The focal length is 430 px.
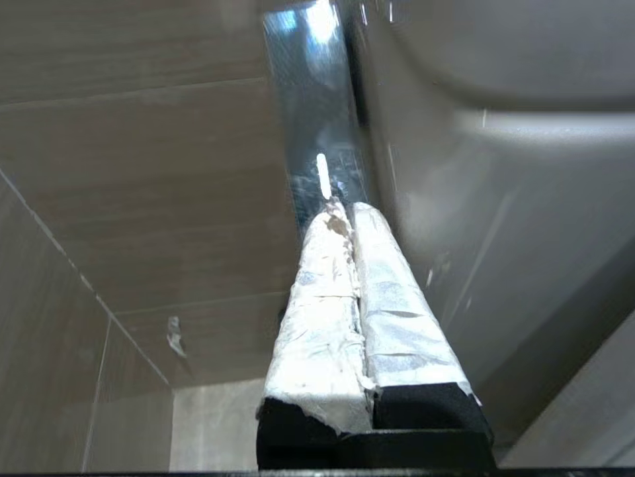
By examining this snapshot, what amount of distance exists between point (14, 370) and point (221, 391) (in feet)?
1.455

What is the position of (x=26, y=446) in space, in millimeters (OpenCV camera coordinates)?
(-274, 195, 392)

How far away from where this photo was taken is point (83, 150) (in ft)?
1.209

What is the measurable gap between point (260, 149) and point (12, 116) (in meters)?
0.202

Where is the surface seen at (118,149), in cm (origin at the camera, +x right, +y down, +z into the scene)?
(-17.6, -7.9, 37.6)

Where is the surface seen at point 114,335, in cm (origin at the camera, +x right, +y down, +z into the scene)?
(-28.7, 13.7, 59.4)

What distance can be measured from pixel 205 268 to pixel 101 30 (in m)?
0.292

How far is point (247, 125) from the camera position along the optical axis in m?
0.388

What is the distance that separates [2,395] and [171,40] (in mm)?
337

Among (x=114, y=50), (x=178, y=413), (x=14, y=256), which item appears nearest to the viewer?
(x=114, y=50)

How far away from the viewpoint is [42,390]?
1.414 ft

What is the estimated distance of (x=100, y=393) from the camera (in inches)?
22.30

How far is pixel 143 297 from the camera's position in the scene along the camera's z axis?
545 mm

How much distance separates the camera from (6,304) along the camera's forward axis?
394 mm

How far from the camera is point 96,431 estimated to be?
1.761 ft

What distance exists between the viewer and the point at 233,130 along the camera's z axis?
388 millimetres

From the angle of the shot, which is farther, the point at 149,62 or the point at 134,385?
the point at 134,385

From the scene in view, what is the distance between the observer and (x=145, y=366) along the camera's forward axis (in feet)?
2.217

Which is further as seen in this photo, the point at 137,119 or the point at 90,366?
the point at 90,366

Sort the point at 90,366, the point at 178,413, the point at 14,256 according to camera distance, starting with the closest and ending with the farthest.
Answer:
the point at 14,256 → the point at 90,366 → the point at 178,413

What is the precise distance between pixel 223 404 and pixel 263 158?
53.6 centimetres

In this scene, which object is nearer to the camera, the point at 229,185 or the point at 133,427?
the point at 229,185

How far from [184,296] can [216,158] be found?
0.231m
